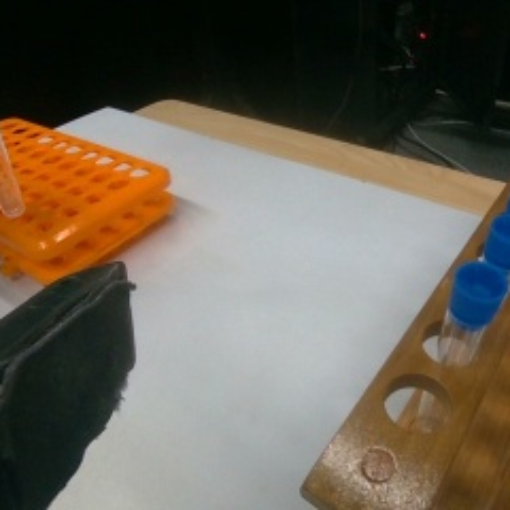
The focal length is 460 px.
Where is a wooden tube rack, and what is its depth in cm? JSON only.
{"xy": [394, 464], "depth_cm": 13.9}
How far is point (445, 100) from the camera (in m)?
2.142
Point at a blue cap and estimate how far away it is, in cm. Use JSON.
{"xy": [481, 281], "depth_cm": 14.7}
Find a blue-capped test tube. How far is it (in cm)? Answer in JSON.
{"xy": [5, 185], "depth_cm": 28.3}
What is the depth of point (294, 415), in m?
0.249
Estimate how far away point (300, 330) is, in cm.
29.5
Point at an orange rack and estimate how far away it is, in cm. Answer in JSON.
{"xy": [96, 196], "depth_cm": 35.2}
